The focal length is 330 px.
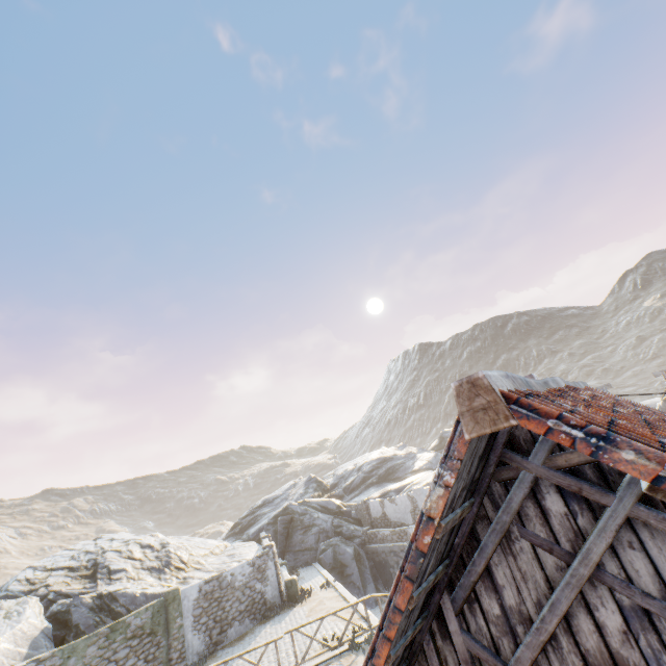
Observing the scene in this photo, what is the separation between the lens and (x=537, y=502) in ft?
7.25

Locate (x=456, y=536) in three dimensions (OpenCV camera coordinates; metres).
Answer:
(0.91, 1.51, 2.46)

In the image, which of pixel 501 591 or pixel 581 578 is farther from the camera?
pixel 501 591

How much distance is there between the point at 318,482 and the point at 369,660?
39.9m

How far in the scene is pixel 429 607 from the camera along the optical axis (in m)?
2.54

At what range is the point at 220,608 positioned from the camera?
54.8 ft

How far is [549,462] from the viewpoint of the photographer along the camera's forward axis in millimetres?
2178

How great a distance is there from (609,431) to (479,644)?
1817mm

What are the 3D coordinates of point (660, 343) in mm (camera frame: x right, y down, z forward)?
(68920, 2301, 70125)

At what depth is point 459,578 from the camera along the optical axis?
2.46 m

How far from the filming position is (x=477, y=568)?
2365 millimetres

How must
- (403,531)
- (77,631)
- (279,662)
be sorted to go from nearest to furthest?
(279,662) < (77,631) < (403,531)

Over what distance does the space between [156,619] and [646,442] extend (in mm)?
20206

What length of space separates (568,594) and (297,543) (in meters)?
31.2

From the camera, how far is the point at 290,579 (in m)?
19.4

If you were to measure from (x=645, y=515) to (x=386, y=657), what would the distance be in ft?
5.77

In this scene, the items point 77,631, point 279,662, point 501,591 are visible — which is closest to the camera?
point 501,591

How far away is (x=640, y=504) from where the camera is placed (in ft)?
6.20

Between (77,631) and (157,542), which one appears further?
(157,542)

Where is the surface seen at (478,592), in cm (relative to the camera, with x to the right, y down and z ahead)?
(103, 185, 237)

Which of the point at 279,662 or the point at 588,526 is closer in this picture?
the point at 588,526

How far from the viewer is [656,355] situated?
68.1 m

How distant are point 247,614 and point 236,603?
86 cm
